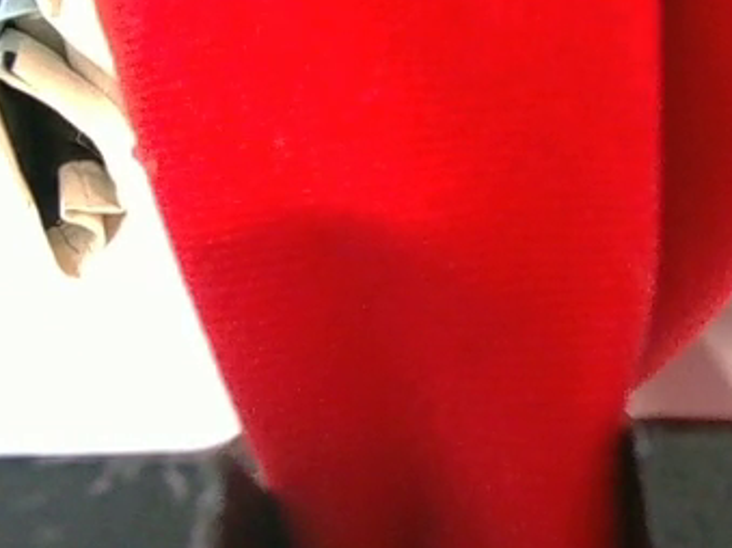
How far away does the point at <452, 400> sit from the point where this was shot? Approximately 66mm
In this picture, how far from the camera is the point at <223, 270>? Approximately 72mm
What's the depth to the point at <480, 33>? Approximately 69mm
Checking: how far is the point at <346, 126> from my camera right now? Approximately 70mm
The point at <394, 477> is how far from the camera? Approximately 64mm
dist the point at <270, 439> to the point at <394, 279>? Approximately 16mm
